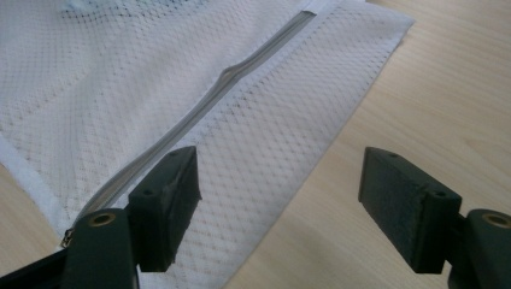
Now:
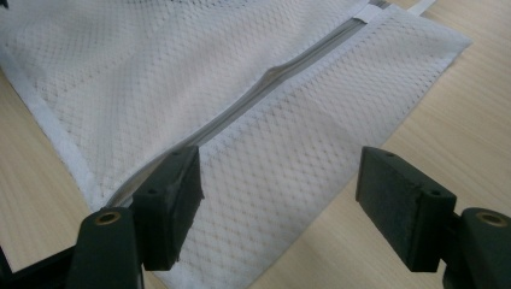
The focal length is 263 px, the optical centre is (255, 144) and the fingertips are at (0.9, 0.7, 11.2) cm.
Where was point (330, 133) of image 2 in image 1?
[290, 123]
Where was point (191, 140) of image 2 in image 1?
[153, 149]
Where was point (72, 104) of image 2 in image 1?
[30, 130]
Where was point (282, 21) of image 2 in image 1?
[234, 22]
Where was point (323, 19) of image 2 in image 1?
[274, 16]
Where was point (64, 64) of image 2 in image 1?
[17, 92]
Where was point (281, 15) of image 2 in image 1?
[233, 16]
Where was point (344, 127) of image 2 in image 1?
[303, 116]
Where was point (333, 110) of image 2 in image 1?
[290, 101]
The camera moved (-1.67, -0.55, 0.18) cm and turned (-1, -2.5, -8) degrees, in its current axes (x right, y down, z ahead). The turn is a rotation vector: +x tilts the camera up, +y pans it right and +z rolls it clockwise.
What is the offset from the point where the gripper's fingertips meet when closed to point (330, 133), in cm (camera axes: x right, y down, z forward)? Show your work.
In image 1: (290, 123)
Lens distortion: small
Corrected for the turn = (290, 123) rotated by (1, 2.5, 8) degrees = (305, 124)
Shift in x = 305 - 330 = -25 px
Pixels from centre = 305 - 255 = 50 px
Depth = (focal length * move right - pixels from centre * move ahead) / shift = (263 * (-1.67) - 50 * 0.18) / (-25) = (-439.21 - 9) / (-25) = -448.21 / (-25) = 17.9 cm
Right of the camera = (x - centre x) * depth / focal length = (330 - 255) * 17.9 / 263 = 5.1 cm
Down from the camera = (y - centre y) * depth / focal length = (133 - 144) * 17.9 / 263 = -0.7 cm
Offset = (right, down, depth) - fingertips = (5.1, -0.7, 17.9) - (0.9, 0.7, 11.2) = (4.2, -1.4, 6.7) cm
Between the fingers? no
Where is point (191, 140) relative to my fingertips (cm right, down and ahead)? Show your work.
In image 1: (153, 149)
Lens distortion: small
Corrected for the turn = (153, 149) rotated by (1, 2.5, 8) degrees = (167, 131)
Shift in x = 167 - 191 = -24 px
Pixels from centre = 167 - 255 = -88 px
Depth = (focal length * move right - pixels from centre * move ahead) / shift = (263 * (-1.67) - (-88) * 0.18) / (-24) = (-439.21 - (-15.84)) / (-24) = -423.37 / (-24) = 17.6 cm
Right of the camera = (x - centre x) * depth / focal length = (191 - 255) * 17.6 / 263 = -4.3 cm
Down from the camera = (y - centre y) * depth / focal length = (140 - 144) * 17.6 / 263 = -0.3 cm
Offset = (right, down, depth) - fingertips = (-4.3, -0.3, 17.6) - (0.9, 0.7, 11.2) = (-5.2, -1.0, 6.4) cm
Between the fingers? no
